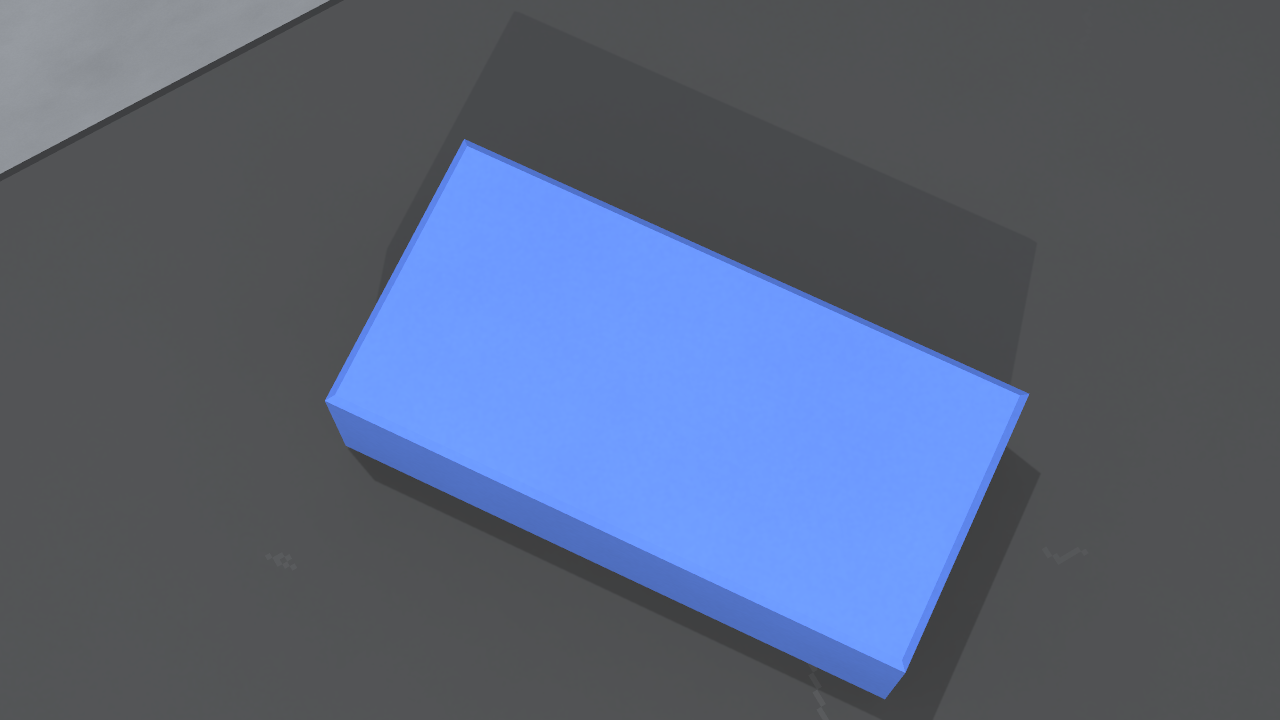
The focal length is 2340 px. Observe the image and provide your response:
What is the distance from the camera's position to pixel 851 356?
0.299 m

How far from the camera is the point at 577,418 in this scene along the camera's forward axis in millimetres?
296

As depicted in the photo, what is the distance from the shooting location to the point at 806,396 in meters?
0.297

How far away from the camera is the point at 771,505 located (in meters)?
0.293

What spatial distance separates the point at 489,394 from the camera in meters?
0.297

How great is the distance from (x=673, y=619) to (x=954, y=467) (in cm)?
4.6

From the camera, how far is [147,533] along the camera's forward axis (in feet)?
1.042

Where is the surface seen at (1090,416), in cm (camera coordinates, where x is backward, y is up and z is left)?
(-32.3, -0.8, -6.2)

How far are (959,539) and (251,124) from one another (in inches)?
4.66

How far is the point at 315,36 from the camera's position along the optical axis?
338 mm

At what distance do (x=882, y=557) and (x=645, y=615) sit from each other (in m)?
0.039

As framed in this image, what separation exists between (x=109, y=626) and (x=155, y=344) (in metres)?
0.040

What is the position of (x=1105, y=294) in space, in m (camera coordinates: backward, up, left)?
(-0.328, 0.009, -0.065)

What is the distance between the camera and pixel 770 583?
11.43 inches

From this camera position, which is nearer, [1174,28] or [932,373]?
[932,373]
